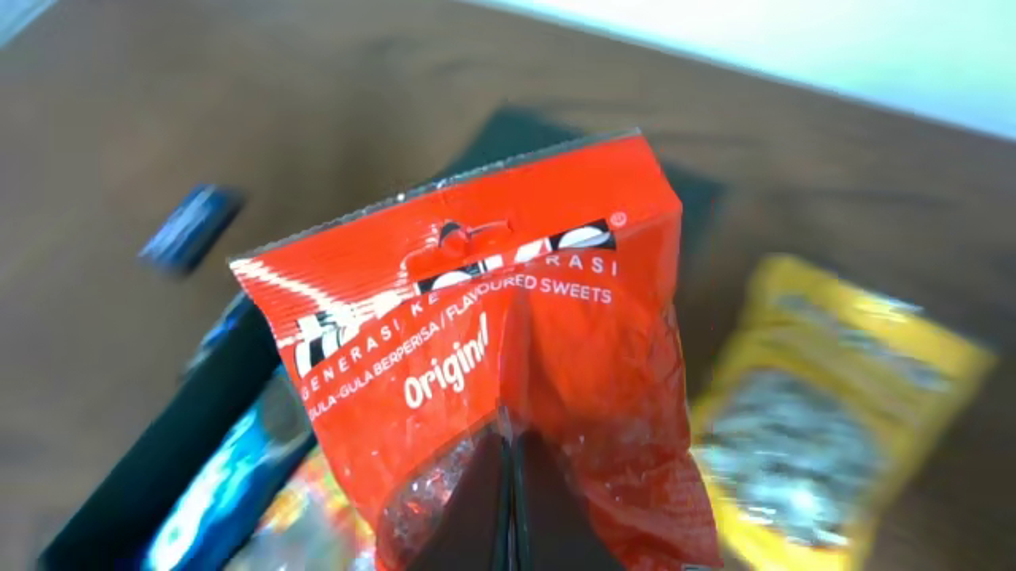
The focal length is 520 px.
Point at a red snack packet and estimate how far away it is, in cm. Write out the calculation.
Location: (470, 300)
Edge pixels: (300, 391), (679, 349)
Size in pixels = sqrt((679 - 300)^2 + (391 - 349)^2) = 381 px
Actual size: about 8.8 cm
Distance from the camera = focal length * actual size / size in pixels = 520 * 8.8 / 381 = 12.0 cm
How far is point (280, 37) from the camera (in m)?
0.550
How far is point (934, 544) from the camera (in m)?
0.258
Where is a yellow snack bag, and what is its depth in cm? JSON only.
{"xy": [845, 383], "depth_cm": 27.0}
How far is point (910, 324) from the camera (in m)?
0.286
